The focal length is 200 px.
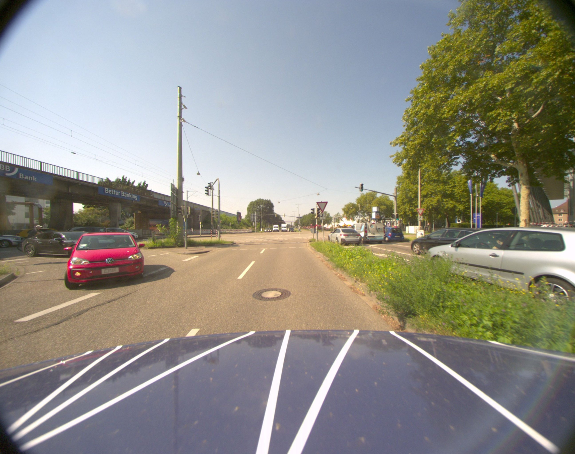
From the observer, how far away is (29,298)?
204 inches

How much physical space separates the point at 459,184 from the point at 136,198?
187 feet

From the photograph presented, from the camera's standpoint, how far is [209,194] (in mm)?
24423

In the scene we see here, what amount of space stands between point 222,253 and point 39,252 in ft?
31.4

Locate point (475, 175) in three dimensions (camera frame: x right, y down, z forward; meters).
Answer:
(16.28, -4.73, 17.60)

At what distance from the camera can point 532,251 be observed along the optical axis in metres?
4.32

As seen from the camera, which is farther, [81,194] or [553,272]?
[81,194]

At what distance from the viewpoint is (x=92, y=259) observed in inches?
218

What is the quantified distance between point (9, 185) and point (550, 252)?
118 ft

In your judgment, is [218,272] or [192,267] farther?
[192,267]

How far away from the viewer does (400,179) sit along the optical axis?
47.9m

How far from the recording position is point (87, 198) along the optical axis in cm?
2520

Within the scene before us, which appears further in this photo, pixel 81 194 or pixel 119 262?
pixel 81 194

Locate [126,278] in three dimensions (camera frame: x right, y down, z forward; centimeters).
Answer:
(-457, 139, 569)

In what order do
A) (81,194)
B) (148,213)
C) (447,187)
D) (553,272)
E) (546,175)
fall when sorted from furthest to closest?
(148,213) → (447,187) → (81,194) → (546,175) → (553,272)

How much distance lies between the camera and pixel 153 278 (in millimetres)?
6816

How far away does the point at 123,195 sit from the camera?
1059 inches

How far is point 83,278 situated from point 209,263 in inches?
183

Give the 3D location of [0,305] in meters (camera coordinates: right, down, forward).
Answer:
(-6.76, 1.78, 4.74)

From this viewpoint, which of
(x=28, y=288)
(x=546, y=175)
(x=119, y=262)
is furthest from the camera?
(x=546, y=175)

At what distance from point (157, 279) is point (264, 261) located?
4370mm

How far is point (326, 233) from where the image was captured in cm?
4016

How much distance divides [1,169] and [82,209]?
116 ft
